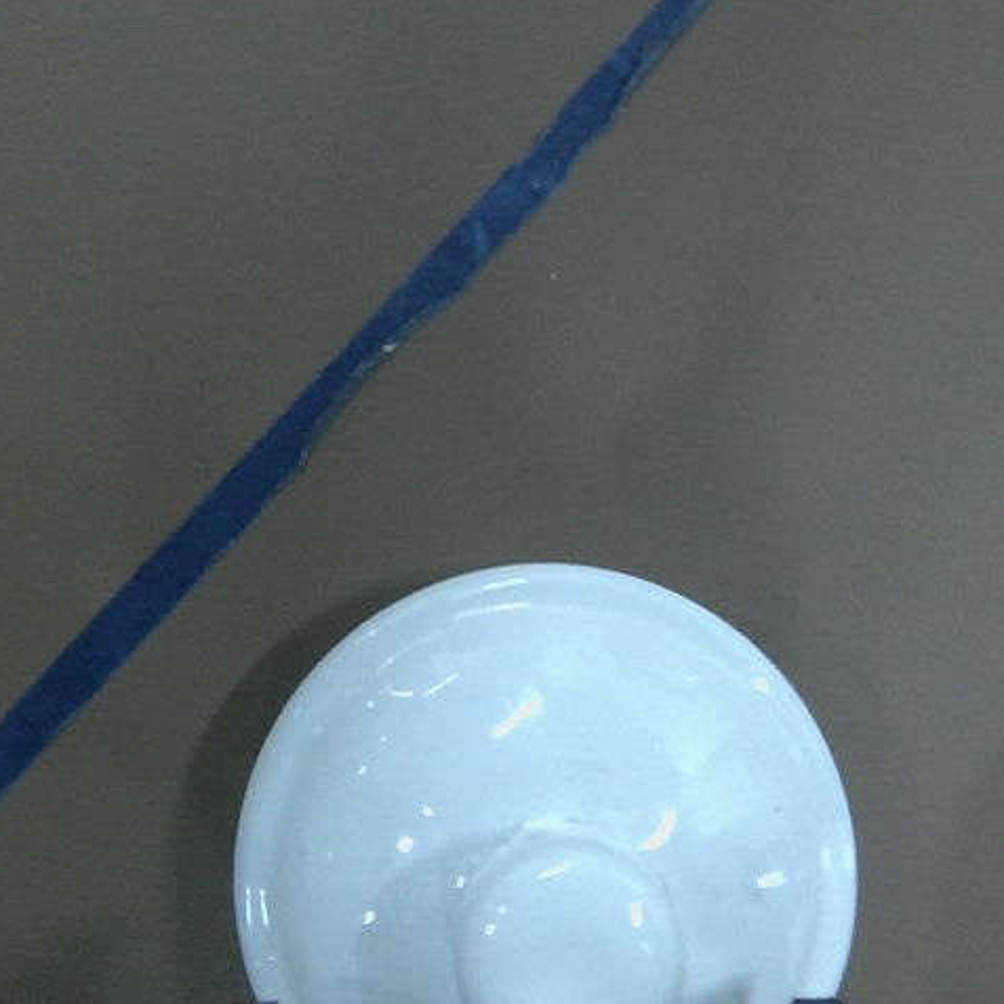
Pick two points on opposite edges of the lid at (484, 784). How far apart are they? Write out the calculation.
True size ~ 10.4 cm
Opposite edges: (249, 784), (840, 784)
Apparent size = 840 - 249 = 591 px
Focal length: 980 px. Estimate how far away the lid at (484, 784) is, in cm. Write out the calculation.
Distance = focal length * true size / apparent size = 980 * 10.4 / 591 = 17.2 cm
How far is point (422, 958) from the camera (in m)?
0.17
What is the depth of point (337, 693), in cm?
17.2
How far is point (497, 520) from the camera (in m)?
0.18
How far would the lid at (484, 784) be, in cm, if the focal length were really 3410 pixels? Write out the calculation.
Distance = focal length * true size / apparent size = 3410 * 10.4 / 591 = 60.0 cm
